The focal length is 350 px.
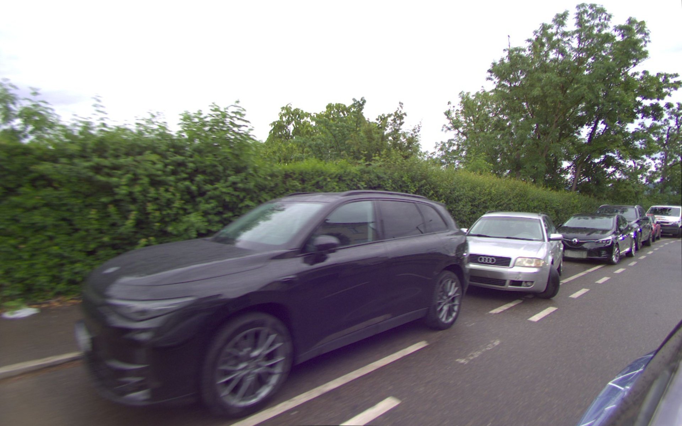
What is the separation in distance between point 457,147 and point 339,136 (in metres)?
30.4

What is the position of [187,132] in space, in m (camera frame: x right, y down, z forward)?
(-2.56, -1.27, 6.05)

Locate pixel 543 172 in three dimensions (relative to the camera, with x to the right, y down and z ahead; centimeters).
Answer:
(1390, -236, 2365)

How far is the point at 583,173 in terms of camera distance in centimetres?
2576

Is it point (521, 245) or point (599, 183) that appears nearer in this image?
point (521, 245)

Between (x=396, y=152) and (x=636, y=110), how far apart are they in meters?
23.5

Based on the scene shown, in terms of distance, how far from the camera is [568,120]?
2470 cm

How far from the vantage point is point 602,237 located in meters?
10.1

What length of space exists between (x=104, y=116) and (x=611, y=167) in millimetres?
33237

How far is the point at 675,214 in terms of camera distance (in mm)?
21649

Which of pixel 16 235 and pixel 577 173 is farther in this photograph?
pixel 577 173

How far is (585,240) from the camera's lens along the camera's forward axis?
33.9 ft

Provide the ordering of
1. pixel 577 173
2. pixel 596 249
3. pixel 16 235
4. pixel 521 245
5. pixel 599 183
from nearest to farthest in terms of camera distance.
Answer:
pixel 16 235 < pixel 521 245 < pixel 596 249 < pixel 577 173 < pixel 599 183

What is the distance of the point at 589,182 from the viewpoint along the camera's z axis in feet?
83.2

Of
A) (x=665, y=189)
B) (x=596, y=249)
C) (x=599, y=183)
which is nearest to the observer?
(x=596, y=249)

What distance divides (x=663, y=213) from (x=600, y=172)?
13.6 feet

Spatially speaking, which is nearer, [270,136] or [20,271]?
[20,271]

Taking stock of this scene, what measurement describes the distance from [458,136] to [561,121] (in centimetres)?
1452

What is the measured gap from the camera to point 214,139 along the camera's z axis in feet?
20.3

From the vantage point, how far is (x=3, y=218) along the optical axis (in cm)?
469

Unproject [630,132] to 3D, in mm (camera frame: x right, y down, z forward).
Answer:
(19289, -4844, 23125)

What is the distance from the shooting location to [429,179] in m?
10.5

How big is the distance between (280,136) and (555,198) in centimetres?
1731
